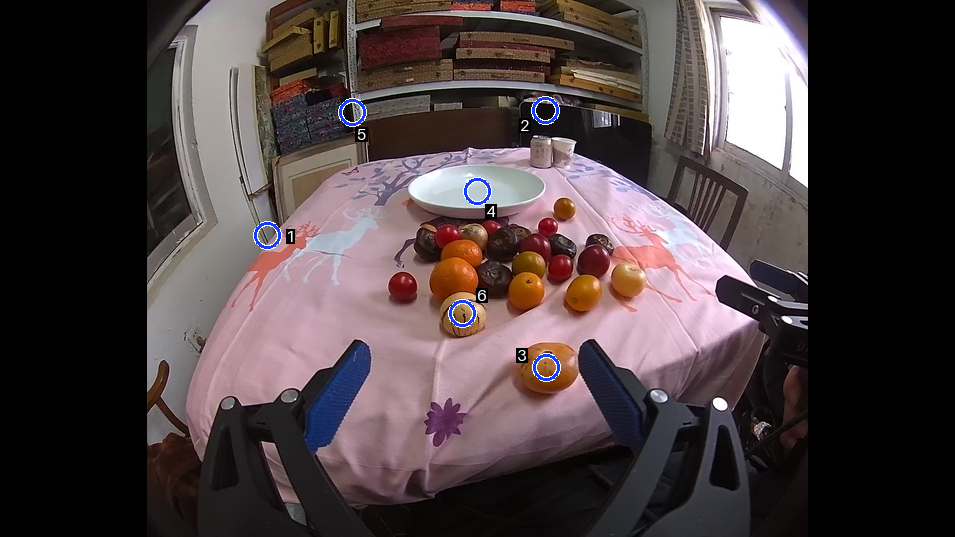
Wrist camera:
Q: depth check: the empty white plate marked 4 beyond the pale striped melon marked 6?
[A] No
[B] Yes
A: B
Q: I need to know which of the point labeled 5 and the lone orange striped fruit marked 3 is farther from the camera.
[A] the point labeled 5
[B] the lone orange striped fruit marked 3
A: A
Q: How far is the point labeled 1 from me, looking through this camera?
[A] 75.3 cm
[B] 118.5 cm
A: B
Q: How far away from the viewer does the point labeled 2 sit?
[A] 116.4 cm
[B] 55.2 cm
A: A
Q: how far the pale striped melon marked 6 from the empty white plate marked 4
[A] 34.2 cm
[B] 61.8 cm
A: A
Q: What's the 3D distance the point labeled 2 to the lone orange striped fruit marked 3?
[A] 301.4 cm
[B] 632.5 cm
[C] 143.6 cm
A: C
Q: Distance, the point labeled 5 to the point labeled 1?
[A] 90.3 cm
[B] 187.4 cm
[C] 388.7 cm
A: A
